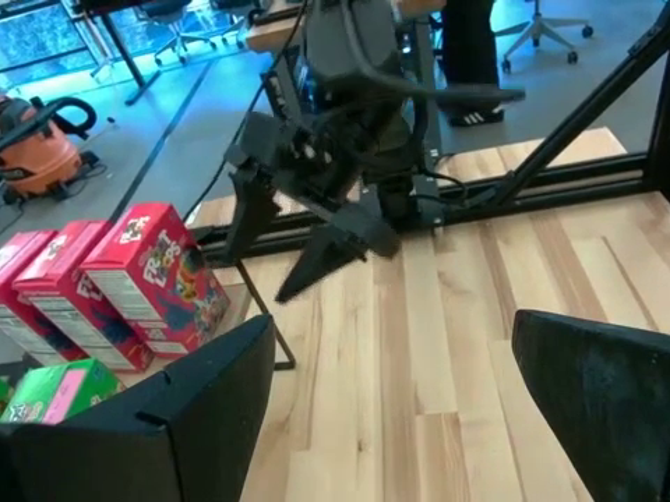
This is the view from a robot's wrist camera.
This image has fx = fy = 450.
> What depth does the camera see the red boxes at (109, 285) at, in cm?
Around 33.8 cm.
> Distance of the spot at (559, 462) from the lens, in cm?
Around 40.2 cm.
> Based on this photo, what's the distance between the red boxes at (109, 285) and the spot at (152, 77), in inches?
Around 195.4 in.
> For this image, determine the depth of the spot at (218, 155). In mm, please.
Around 2956 mm.
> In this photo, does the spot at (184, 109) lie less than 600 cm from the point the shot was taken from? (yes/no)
Yes.
